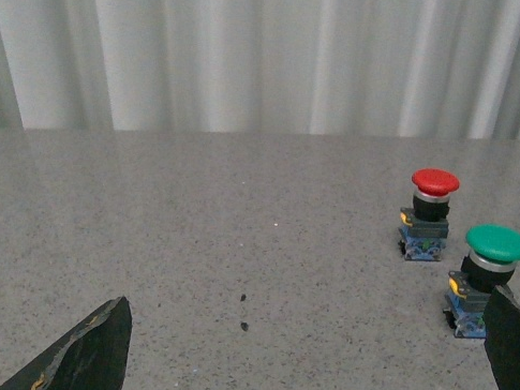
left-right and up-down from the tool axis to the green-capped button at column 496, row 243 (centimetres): right by 14.2 and down by 8.1
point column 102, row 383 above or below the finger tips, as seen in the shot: below
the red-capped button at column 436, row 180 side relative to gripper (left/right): right
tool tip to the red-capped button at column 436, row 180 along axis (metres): 0.243
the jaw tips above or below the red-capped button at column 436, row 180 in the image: below
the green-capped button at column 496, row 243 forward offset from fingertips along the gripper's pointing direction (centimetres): 14.9
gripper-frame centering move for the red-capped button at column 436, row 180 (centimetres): right by 13.7 and down by 8.1
